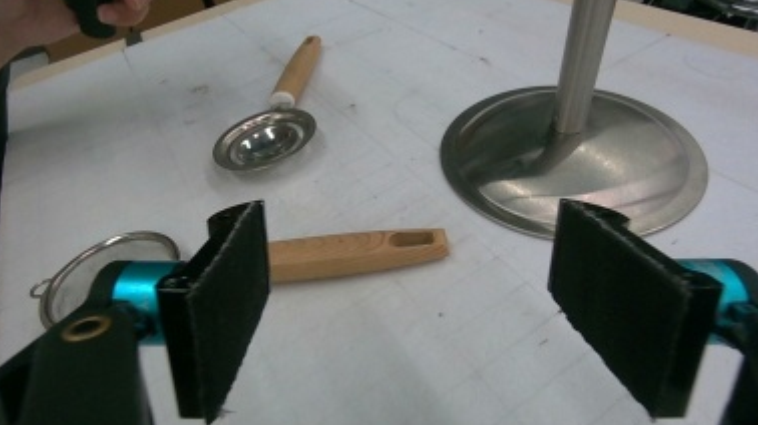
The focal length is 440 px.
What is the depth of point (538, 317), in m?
0.189
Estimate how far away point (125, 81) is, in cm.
44.1
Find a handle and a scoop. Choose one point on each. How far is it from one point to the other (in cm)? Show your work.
Handle: at (339, 255), depth ~ 21.2 cm
Scoop: at (271, 135), depth ~ 30.6 cm
Gap in the image plane ~ 9.2 cm
Depth gap = 30.6 - 21.2 = 9.4 cm
Straight-line distance = sqrt(gap in the image plane**2 + depth gap**2) = sqrt(9.2**2 + 9.4**2) = 13.2 cm
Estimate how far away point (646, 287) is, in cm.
7.3
